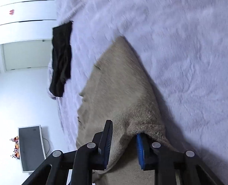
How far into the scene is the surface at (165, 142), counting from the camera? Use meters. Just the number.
0.091

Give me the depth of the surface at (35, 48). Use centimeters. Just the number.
206.9

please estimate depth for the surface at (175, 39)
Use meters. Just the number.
0.093

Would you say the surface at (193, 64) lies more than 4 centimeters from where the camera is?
Yep

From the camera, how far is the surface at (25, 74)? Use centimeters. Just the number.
219.6

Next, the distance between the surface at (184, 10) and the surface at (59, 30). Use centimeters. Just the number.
73.4

